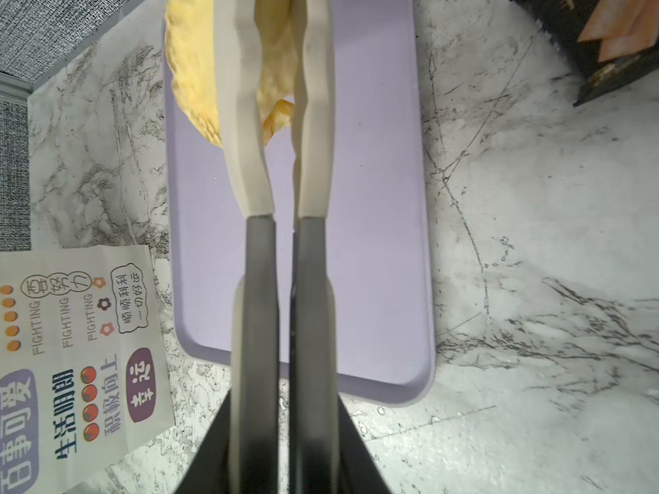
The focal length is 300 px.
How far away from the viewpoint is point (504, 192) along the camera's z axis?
0.205 metres

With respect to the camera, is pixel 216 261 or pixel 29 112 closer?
pixel 216 261

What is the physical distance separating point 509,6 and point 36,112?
2.509 ft

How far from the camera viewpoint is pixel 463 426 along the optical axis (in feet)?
0.726

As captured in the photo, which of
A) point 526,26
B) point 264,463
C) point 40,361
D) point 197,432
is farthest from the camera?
point 197,432

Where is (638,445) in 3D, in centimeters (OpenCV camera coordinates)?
(15.7, 9.5, 18.8)

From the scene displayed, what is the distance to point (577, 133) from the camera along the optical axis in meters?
0.190

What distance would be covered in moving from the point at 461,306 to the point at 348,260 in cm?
8.1

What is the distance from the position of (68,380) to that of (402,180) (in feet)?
1.115

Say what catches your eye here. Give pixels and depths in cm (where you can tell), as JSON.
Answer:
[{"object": "dark snack pack", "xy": [614, 34], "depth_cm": 16.3}, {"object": "bun", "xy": [192, 66]}]

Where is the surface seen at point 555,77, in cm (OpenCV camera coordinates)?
(12.8, -9.2, 19.2)

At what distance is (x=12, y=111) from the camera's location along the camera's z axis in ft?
1.826

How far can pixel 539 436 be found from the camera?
20.5cm

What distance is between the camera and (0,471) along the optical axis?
0.212 m

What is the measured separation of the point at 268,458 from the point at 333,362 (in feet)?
0.075

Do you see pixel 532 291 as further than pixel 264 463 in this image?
Yes

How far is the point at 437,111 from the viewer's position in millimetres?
217

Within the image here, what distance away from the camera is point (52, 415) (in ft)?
0.800
